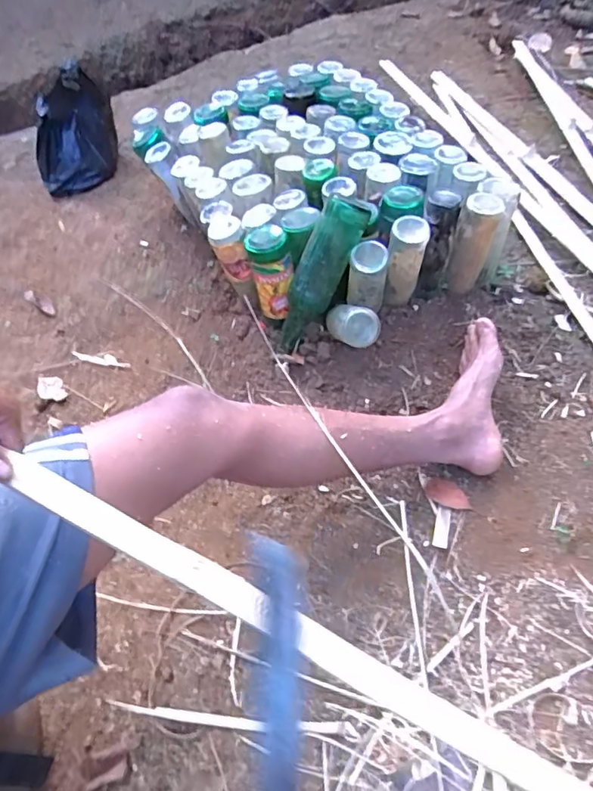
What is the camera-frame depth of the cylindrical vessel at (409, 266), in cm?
87.5
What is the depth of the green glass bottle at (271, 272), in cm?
87.4
